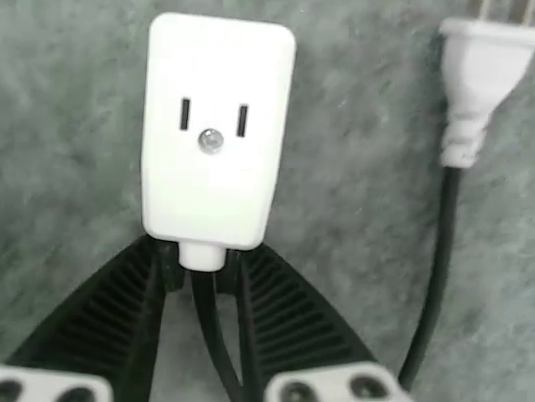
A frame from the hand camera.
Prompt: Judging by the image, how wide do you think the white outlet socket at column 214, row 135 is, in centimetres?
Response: 3.1 centimetres

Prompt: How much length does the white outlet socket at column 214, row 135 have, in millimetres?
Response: 60 millimetres

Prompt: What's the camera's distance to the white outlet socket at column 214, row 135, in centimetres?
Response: 9.6 centimetres

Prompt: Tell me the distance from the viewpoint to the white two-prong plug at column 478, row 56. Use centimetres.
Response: 11.0 centimetres

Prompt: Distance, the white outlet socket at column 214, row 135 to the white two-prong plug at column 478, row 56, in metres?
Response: 0.070 metres

